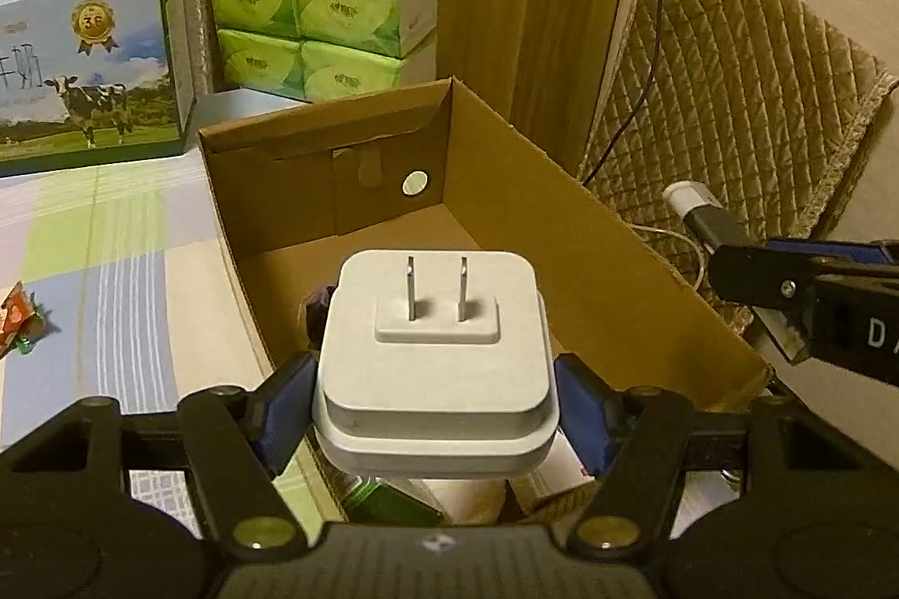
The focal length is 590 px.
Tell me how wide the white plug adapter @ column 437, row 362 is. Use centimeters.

5.4 cm.

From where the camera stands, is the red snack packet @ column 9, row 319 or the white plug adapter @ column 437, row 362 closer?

The white plug adapter.

